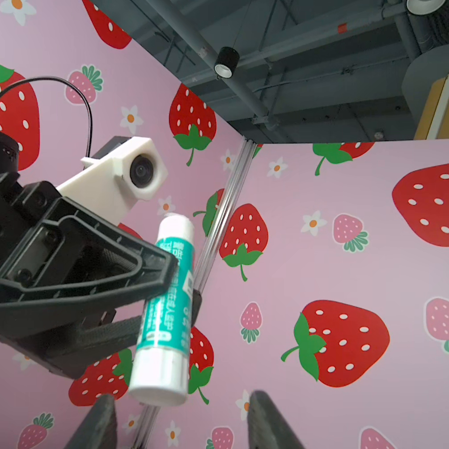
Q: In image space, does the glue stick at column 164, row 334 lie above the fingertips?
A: yes
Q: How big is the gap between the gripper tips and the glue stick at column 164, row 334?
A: approx. 24 mm
